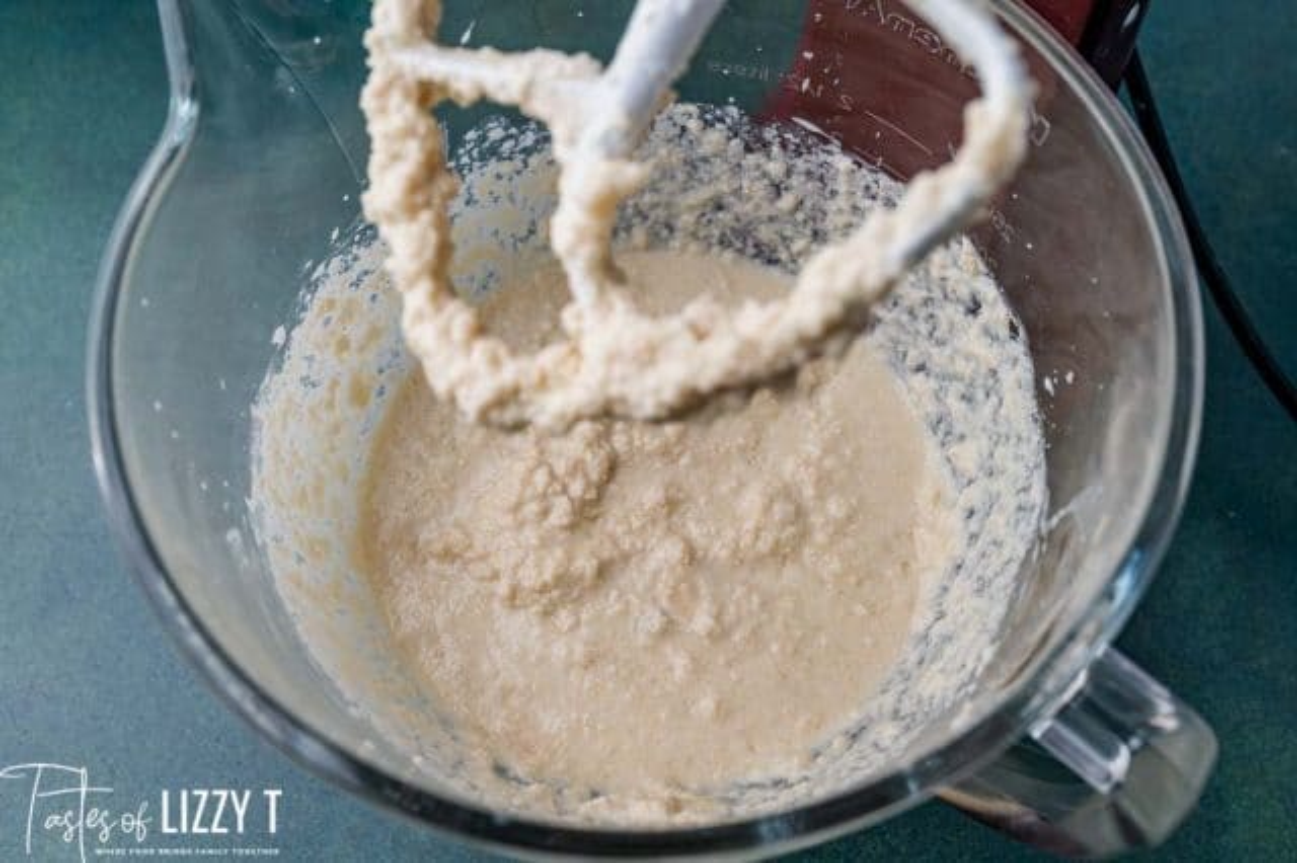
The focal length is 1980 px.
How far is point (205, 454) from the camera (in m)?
0.399
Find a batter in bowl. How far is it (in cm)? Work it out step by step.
Pixel: (667, 525)
Opposite edges: (266, 550), (1038, 458)
Size in the image = sqrt((1038 - 266)**2 + (550 - 458)**2) = 777 px
Actual size ~ 17.2 cm
Distance = focal length * actual size / size in the image = 1980 * 17.2 / 777 = 43.8 cm
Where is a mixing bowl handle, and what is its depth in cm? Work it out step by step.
Pixel: (1097, 768)
Opposite edges: (977, 819), (1204, 722)
Size in the image = sqrt((1204 - 977)**2 + (819 - 722)**2) = 247 px
Actual size ~ 4.5 cm
Distance = focal length * actual size / size in the image = 1980 * 4.5 / 247 = 36.1 cm
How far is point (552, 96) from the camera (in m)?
0.343
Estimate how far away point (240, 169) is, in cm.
40.1
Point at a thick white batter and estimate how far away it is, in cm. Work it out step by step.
Pixel: (659, 560)
Opposite edges: (375, 588), (951, 531)
Size in the image = sqrt((951 - 375)**2 + (588 - 531)**2) = 579 px
Actual size ~ 12.7 cm
Distance = focal length * actual size / size in the image = 1980 * 12.7 / 579 = 43.4 cm
